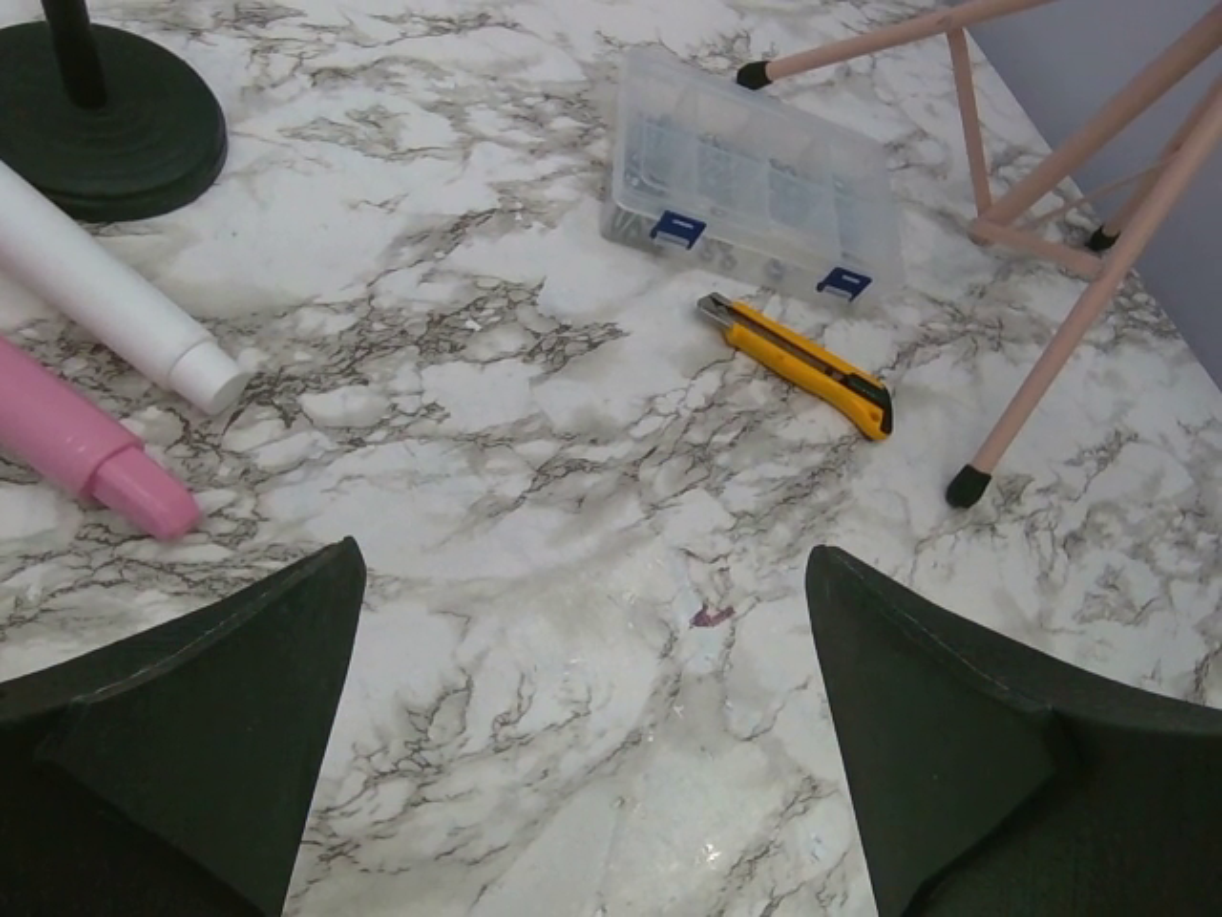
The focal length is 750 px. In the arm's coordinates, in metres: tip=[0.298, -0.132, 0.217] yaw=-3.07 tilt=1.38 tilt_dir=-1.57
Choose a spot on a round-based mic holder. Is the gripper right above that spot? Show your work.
Round-based mic holder: pixel (111, 125)
Where the gripper would land: (436, 724)
Error right in the picture ~ -0.186 m
Error up in the picture ~ 0.258 m
Picture right, in the arm's axes = (cos(yaw), sin(yaw)) = (cos(-3.07), sin(-3.07)) = (-0.997, -0.072)
Picture up, in the arm's axes = (-sin(yaw), cos(yaw)) = (0.072, -0.997)
Move = error right * picture right + error up * picture up = -0.186 * (-0.997, -0.072) + 0.258 * (0.072, -0.997) = (0.204, -0.244) m
New position = tip + move = (0.298, -0.132) + (0.204, -0.244) = (0.502, -0.376) m
Length of the move = sqrt(0.204**2 + (-0.244)**2) = 0.318 m
Lined up (within 0.02 m)? 0.318 >= 0.02, so no
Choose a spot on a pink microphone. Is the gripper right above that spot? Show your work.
Pink microphone: pixel (52, 428)
Where the gripper would land: (436, 724)
Error right in the picture ~ -0.160 m
Error up in the picture ~ 0.093 m
Picture right, in the arm's axes = (cos(yaw), sin(yaw)) = (cos(-3.07), sin(-3.07)) = (-0.997, -0.072)
Picture up, in the arm's axes = (-sin(yaw), cos(yaw)) = (0.072, -0.997)
Move = error right * picture right + error up * picture up = -0.160 * (-0.997, -0.072) + 0.093 * (0.072, -0.997) = (0.166, -0.081) m
New position = tip + move = (0.298, -0.132) + (0.166, -0.081) = (0.464, -0.213) m
Length of the move = sqrt(0.166**2 + (-0.081)**2) = 0.185 m
Lined up (within 0.02 m)? 0.185 >= 0.02, so no
